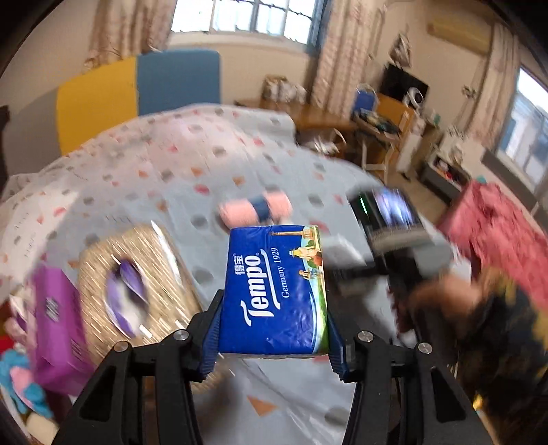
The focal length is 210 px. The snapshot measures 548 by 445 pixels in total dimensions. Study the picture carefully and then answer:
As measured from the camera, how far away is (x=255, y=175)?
0.468 m

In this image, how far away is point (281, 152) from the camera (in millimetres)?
610

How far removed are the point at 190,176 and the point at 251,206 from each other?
202 mm

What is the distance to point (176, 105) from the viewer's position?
2.245ft

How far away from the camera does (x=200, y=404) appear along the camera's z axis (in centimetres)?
17.6

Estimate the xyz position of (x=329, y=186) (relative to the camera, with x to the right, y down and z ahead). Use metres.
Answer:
(0.150, -0.139, 0.522)

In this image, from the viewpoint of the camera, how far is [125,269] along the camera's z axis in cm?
17.2

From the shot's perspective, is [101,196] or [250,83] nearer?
[101,196]

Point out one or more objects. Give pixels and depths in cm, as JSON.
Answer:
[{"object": "table", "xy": [308, 411], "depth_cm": 18.5}, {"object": "blue tissue pack", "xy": [276, 288], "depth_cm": 10.3}]

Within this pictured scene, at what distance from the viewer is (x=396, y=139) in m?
1.320

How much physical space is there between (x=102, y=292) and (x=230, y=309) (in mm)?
153

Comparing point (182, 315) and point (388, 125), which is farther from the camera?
point (388, 125)

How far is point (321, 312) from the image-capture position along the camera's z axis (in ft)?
0.311

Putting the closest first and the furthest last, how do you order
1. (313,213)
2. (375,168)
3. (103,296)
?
(103,296)
(313,213)
(375,168)

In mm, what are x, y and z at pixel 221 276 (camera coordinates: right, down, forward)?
(-75, 55, 303)

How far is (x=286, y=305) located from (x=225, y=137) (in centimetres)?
55.3

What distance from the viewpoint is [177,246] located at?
32.4cm

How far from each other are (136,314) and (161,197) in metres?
0.323
